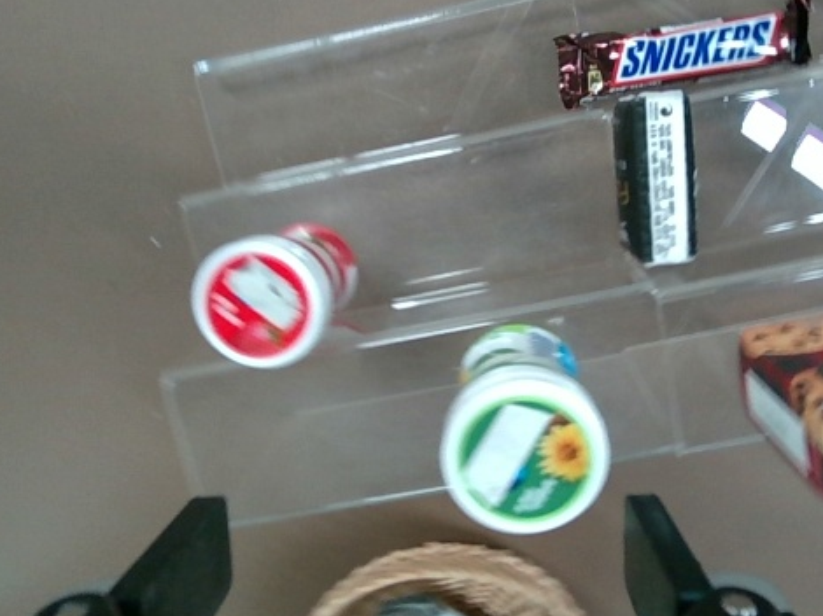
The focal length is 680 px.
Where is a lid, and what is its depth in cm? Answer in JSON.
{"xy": [260, 287], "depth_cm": 27.9}
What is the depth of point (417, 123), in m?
0.43
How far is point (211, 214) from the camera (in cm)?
44.7
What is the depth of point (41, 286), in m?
0.46
